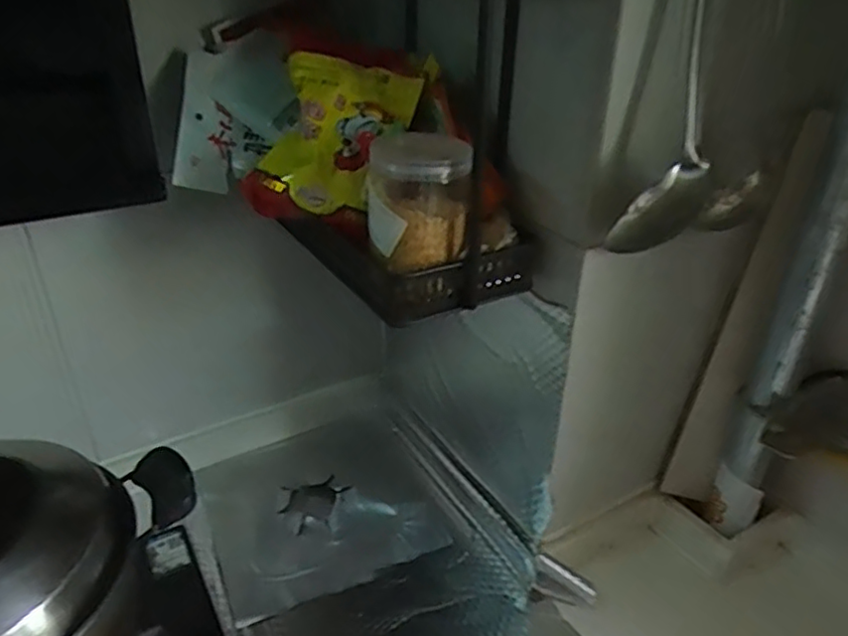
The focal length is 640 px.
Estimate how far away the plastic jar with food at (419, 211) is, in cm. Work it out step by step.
Endpoints: (415, 131), (415, 272)
True size ≈ 12.0 cm
Size in pixels = 272 − 131 = 141 px
Distance = focal length × true size ÷ size in pixels = 640 × 12.0 ÷ 141 = 54.5 cm
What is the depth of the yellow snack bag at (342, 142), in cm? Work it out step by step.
Endpoints: (337, 58), (278, 217)
True size ≈ 16.2 cm
Size in pixels = √((337 − 278)² + (217 − 58)²) = 170 px
Distance = focal length × true size ÷ size in pixels = 640 × 16.2 ÷ 170 = 61.0 cm
